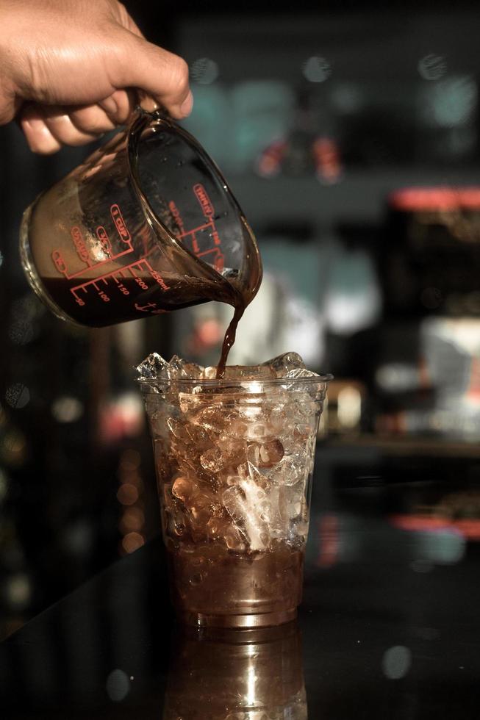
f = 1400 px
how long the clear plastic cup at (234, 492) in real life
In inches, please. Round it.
4 in

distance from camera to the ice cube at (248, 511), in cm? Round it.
62 cm

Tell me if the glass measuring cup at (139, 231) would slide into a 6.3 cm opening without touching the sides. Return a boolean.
false

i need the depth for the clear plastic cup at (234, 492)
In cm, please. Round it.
62 cm

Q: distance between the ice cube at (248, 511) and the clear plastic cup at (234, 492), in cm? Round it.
1 cm

